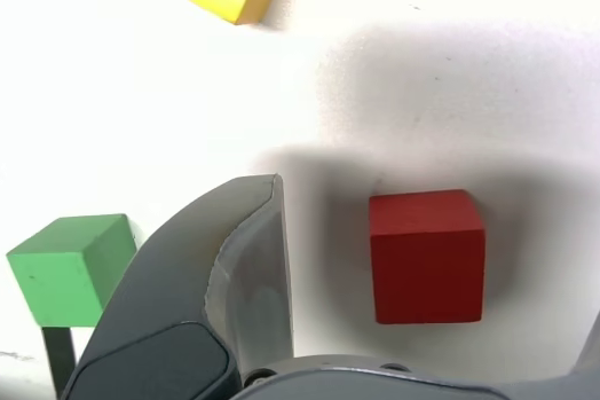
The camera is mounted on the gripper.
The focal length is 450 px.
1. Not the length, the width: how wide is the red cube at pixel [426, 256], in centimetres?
4.0
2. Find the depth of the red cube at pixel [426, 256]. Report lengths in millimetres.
161
